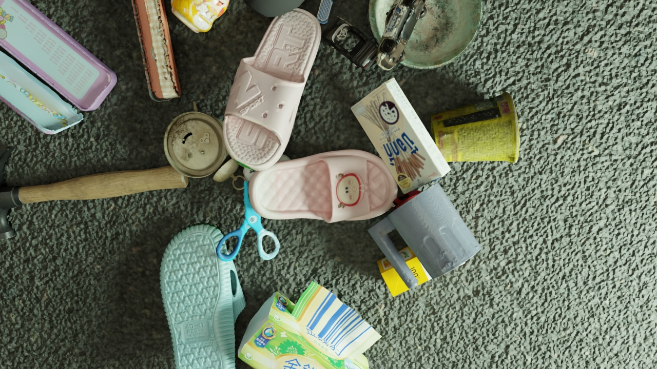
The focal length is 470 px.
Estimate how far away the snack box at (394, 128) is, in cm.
66.2
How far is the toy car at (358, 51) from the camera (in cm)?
65.3
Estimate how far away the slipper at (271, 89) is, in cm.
63.4
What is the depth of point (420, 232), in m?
0.603
